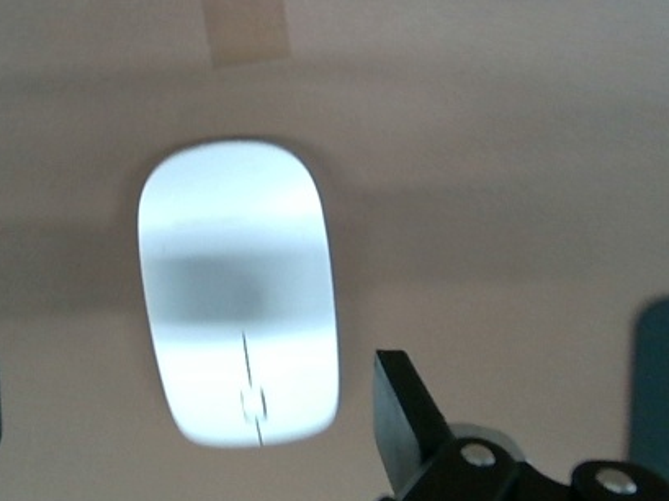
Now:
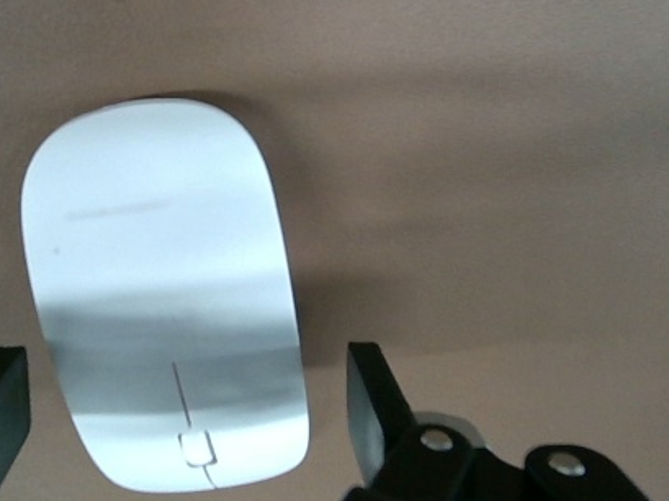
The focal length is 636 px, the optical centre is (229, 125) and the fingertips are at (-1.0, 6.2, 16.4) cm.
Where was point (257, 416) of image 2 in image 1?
[302, 376]
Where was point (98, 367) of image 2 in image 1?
[184, 330]
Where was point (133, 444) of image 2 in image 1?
[204, 396]
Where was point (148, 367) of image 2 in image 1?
[224, 338]
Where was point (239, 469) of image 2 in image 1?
[286, 425]
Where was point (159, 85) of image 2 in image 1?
[240, 129]
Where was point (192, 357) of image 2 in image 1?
[258, 331]
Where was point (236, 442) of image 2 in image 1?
[283, 400]
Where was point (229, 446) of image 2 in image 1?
[278, 403]
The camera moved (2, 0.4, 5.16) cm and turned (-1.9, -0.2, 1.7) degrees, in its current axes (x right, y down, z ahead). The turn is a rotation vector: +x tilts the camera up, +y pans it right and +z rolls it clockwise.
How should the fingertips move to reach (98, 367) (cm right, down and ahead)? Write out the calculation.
Same point in image 1: (184, 330)
Lens distortion: small
With the camera's turn undone = (184, 330) rotated by (1.9, 0.2, -1.7) degrees = (192, 308)
Shift in x = 192 - 98 = 94 px
Pixels from centre = 192 - 229 = -37 px
Depth = (focal length * move right - pixels from centre * move ahead) / shift = (636 * 2 - (-37) * 5.16) / 94 = (1272 - (-190.92)) / 94 = 1462.92 / 94 = 15.6 cm
Right of the camera = (x - centre x) * depth / focal length = (98 - 229) * 15.6 / 636 = -3.2 cm
Down from the camera = (y - centre y) * depth / focal length = (367 - 125) * 15.6 / 636 = 5.9 cm
Offset = (right, down, depth) - fingertips = (-3.2, 5.9, 15.6) - (-1.0, 6.2, 16.4) = (-2.2, -0.3, -0.8) cm
Between the fingers? maybe
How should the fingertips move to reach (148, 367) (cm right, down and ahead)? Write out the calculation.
Same point in image 1: (224, 338)
Lens distortion: small
With the camera's turn undone = (224, 338) rotated by (1.9, 0.2, -1.7) degrees = (232, 315)
Shift in x = 232 - 148 = 84 px
Pixels from centre = 232 - 229 = 3 px
Depth = (focal length * move right - pixels from centre * move ahead) / shift = (636 * 2 - 3 * 5.16) / 84 = (1272 - 15.48) / 84 = 1256.52 / 84 = 15.0 cm
Right of the camera = (x - centre x) * depth / focal length = (148 - 229) * 15.0 / 636 = -1.9 cm
Down from the camera = (y - centre y) * depth / focal length = (367 - 125) * 15.0 / 636 = 5.7 cm
Offset = (right, down, depth) - fingertips = (-1.9, 5.7, 15.0) - (-1.0, 6.2, 16.4) = (-0.9, -0.5, -1.4) cm
Between the fingers? yes
